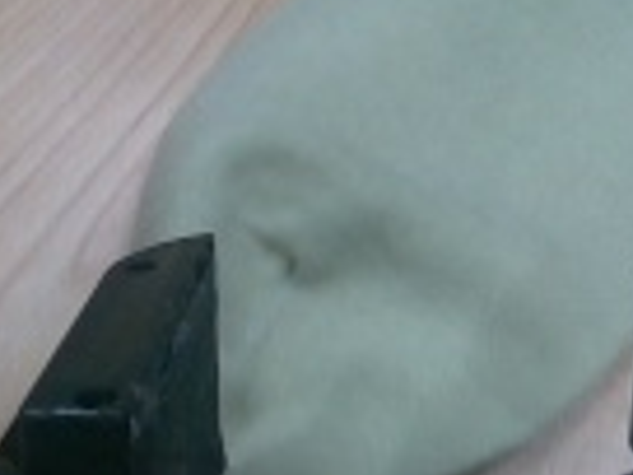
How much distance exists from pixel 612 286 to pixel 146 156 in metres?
0.07

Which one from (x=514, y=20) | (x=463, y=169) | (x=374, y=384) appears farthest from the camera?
(x=514, y=20)

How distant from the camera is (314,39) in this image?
6.23 inches

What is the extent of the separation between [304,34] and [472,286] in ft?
0.16

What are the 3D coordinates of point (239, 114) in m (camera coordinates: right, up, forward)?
(-0.011, 0.017, 0.142)

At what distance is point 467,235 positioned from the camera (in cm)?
14.4

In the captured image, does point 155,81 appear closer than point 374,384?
No

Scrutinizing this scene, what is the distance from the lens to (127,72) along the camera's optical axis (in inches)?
6.26

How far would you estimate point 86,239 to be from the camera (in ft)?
0.46

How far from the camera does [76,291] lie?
0.14 metres

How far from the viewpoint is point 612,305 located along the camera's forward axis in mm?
143

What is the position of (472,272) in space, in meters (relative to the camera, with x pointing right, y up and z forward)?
(0.022, -0.005, 0.141)

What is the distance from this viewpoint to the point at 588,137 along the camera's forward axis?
0.16m

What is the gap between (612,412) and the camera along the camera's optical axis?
5.39 inches

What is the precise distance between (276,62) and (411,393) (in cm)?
5.4

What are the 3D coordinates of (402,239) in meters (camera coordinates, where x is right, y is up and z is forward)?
(0.012, 0.000, 0.142)

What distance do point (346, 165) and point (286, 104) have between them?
0.01 meters

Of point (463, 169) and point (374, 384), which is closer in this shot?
point (374, 384)

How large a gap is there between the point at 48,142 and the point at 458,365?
0.07 meters

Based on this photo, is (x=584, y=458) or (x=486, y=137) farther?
(x=486, y=137)

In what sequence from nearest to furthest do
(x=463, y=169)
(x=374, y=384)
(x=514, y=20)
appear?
1. (x=374, y=384)
2. (x=463, y=169)
3. (x=514, y=20)

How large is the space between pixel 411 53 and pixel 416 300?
0.05 metres

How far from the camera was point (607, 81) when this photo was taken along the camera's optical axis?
0.551ft
